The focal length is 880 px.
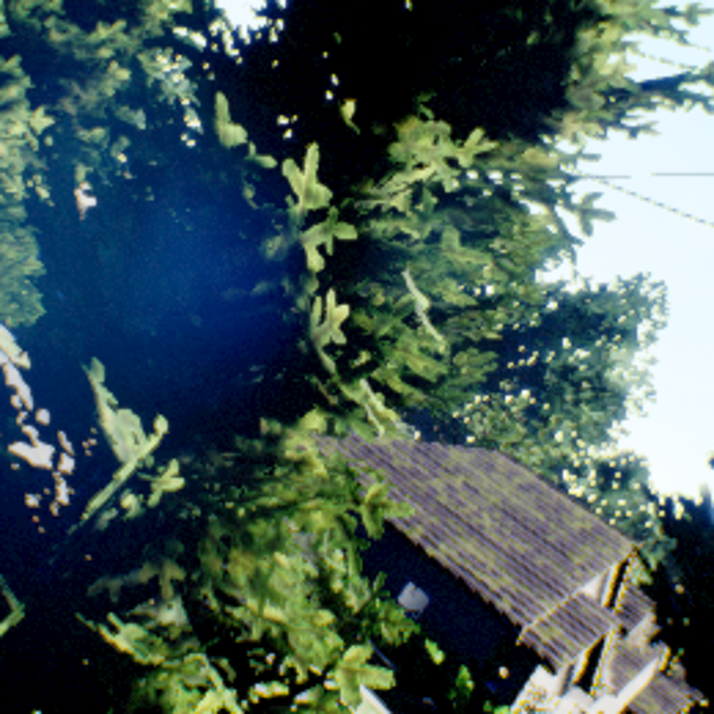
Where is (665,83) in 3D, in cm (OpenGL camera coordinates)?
(259, 231, -722)

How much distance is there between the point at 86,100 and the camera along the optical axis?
9.63 metres

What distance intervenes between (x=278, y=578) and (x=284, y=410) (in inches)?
46.9

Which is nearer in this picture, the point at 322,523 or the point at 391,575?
the point at 322,523

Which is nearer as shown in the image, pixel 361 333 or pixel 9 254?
pixel 361 333

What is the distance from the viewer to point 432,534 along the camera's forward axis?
90.5 ft

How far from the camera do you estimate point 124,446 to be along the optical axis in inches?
206

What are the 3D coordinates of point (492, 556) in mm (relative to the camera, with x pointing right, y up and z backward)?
(4041, -5837, -27344)

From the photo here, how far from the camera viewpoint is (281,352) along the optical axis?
6.23 metres

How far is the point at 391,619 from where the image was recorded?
7050 mm

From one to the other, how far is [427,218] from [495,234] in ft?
2.90

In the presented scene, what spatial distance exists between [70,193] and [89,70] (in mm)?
4195

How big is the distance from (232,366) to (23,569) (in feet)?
7.20

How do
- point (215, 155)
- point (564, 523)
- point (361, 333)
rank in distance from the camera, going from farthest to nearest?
point (564, 523) → point (361, 333) → point (215, 155)

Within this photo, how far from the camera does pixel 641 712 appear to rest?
4160 cm

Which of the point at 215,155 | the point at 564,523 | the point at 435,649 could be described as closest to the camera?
the point at 215,155

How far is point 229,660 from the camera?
19.8 feet

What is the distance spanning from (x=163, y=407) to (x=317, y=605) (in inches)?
79.2

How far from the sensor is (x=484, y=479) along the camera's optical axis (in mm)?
30936

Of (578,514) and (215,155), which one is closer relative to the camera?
(215,155)

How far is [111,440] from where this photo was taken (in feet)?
17.8

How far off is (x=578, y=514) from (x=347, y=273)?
25.8m

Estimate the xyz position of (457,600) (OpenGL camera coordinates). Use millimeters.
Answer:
(2827, -6810, -26166)
